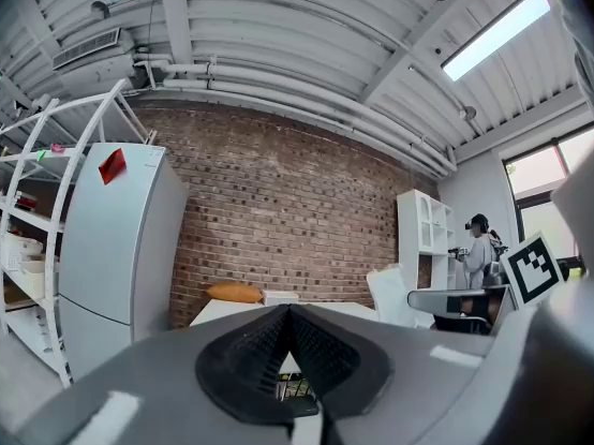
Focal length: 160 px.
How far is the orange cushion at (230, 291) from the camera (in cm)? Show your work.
Real size ≈ 36.6 cm
Endpoints: (208, 288), (262, 296)
Apparent size = √((262 − 208)² + (296 − 288)²) = 55 px
Depth = focal length × real size ÷ apparent size = 160 × 36.6 ÷ 55 = 106.5 cm
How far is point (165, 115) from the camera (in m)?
1.223
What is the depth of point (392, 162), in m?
2.032
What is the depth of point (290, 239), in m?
1.378
